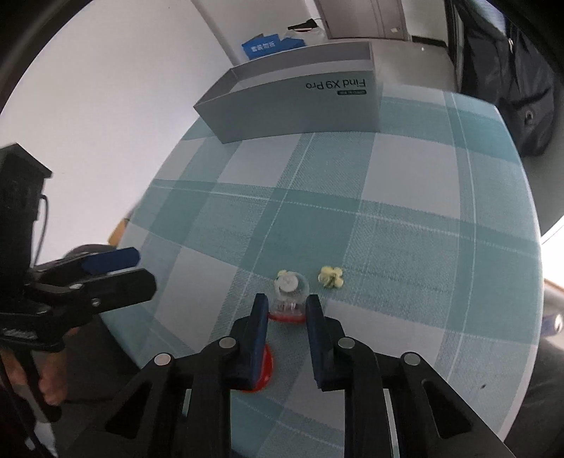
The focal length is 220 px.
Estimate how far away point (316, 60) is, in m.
0.180
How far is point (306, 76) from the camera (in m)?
0.130
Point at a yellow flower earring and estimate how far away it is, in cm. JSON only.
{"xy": [331, 276], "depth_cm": 12.4}
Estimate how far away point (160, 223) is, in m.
0.213
